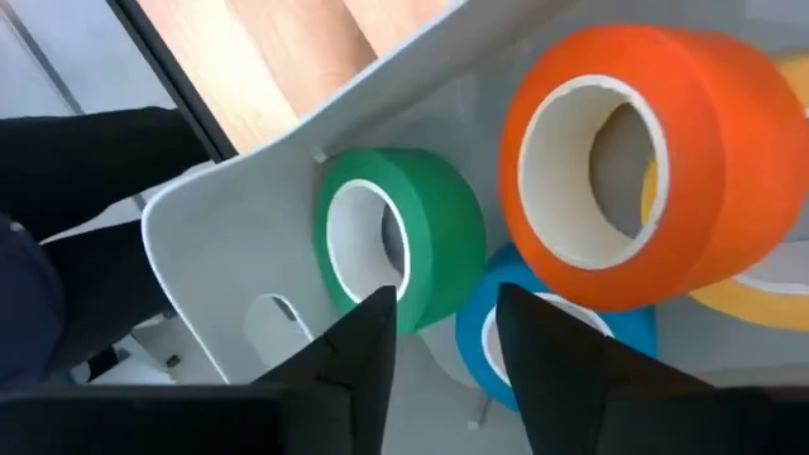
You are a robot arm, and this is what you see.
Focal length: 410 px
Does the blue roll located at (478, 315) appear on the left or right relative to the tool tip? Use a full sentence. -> Horizontally, the blue roll located at (478, 315) is offset from the gripper to the right.
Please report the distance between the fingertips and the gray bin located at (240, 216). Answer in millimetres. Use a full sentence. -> Measured at the fingertips, my distance to the gray bin located at (240, 216) is 69mm.
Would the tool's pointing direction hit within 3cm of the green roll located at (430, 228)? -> Yes
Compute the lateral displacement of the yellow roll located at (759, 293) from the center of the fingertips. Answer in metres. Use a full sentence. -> In the left-right direction, the yellow roll located at (759, 293) is displaced from the claw by 0.080m right.
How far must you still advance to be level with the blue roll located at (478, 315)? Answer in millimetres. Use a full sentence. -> Along where the gripper points, the separation between its tips and the blue roll located at (478, 315) is 27mm.
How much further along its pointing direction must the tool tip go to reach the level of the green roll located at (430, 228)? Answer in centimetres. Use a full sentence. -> Counting only the direction the gripper points, the green roll located at (430, 228) is ahead of the jaw tips by 2.1cm.
